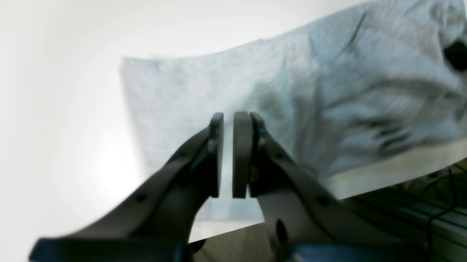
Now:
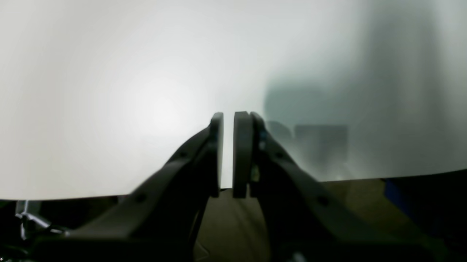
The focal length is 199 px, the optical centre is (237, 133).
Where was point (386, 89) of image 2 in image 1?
[285, 143]
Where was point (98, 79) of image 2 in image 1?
[52, 165]
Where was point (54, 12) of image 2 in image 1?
[13, 115]
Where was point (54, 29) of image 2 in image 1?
[11, 128]
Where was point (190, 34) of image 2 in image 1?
[135, 121]
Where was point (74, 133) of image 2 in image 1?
[24, 219]
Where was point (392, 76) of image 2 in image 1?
[286, 134]
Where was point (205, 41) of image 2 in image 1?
[147, 125]
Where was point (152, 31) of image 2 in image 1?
[102, 122]
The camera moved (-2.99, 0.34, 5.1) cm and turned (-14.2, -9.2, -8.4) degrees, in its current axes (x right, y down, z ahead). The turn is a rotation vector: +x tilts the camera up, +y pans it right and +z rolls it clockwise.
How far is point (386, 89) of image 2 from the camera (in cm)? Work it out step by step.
In image 1: (285, 143)
Lens distortion: small
Without the rotation = (285, 143) rotated by (14.2, 9.2, 8.4) degrees = (323, 102)
Disparity in x = 323 - 386 = -63 px
Pixels from centre = 323 - 237 = 86 px
Depth = (focal length * move right - pixels from centre * move ahead) / disparity = (199 * (-2.99) - 86 * 5.1) / (-63) = (-595.01 - 438.6) / (-63) = -1033.61 / (-63) = 16.4 cm
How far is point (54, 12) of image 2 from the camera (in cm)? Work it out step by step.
In image 1: (13, 115)
Lens distortion: too large to triangulate
Depth by eye ~ 17.3 cm
